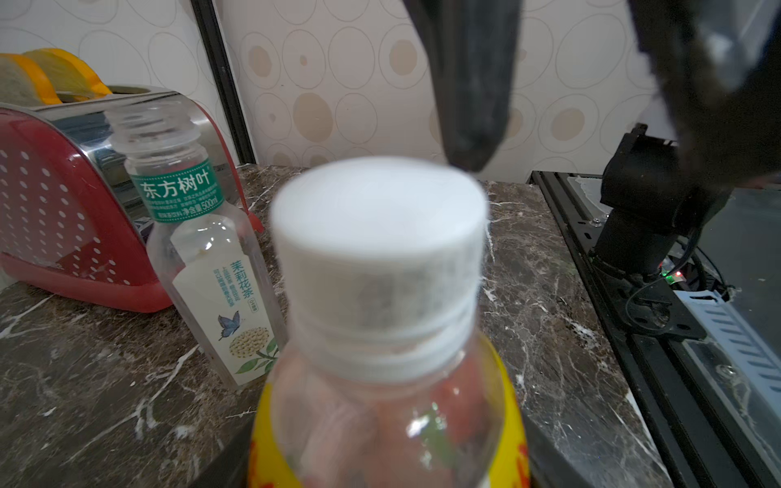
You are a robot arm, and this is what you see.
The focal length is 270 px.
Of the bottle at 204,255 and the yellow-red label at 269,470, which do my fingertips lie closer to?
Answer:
the yellow-red label
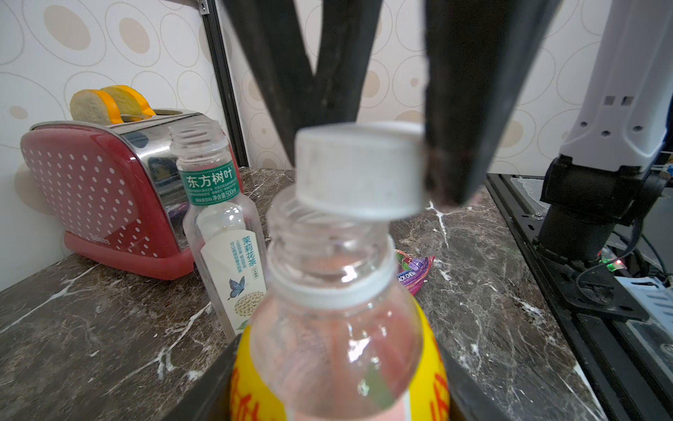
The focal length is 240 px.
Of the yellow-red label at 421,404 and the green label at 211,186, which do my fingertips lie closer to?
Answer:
the yellow-red label
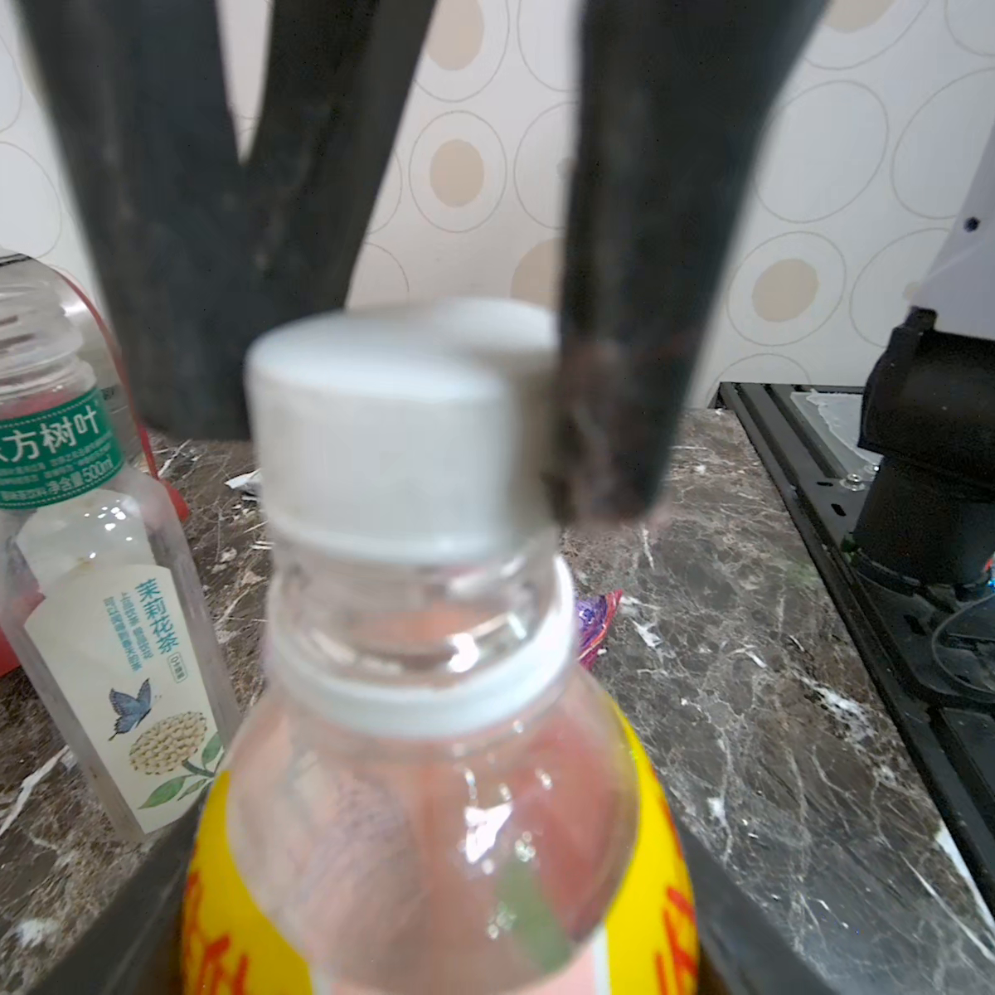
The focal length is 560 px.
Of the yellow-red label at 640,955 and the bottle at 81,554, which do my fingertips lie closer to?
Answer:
the yellow-red label
